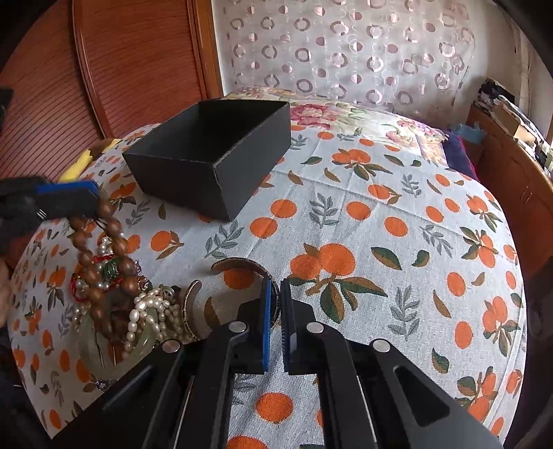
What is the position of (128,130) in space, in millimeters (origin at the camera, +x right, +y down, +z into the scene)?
(-677, -471, 720)

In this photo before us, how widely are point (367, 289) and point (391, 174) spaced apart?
138mm

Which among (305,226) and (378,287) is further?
(305,226)

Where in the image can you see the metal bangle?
(237,263)

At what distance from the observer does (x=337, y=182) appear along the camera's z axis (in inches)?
7.50

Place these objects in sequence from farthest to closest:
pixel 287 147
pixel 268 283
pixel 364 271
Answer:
pixel 287 147 > pixel 364 271 > pixel 268 283

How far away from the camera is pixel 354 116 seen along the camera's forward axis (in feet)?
3.047

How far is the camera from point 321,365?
63mm

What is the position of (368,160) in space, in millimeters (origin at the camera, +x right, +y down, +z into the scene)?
(104, -82, 213)

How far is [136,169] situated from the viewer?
6.59 inches

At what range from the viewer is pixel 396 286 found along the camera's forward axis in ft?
0.410

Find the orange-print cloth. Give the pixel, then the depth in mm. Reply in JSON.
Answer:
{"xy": [381, 225], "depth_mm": 157}

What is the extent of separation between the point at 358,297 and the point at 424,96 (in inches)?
82.13

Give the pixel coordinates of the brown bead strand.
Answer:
(110,225)

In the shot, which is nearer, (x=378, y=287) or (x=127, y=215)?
(x=378, y=287)

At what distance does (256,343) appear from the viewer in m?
0.073

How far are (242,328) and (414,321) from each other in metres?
0.111

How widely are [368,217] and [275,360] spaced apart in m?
0.128

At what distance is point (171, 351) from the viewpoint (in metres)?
0.062

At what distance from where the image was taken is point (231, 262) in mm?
142

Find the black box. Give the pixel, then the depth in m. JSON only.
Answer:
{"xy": [206, 165], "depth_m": 0.123}
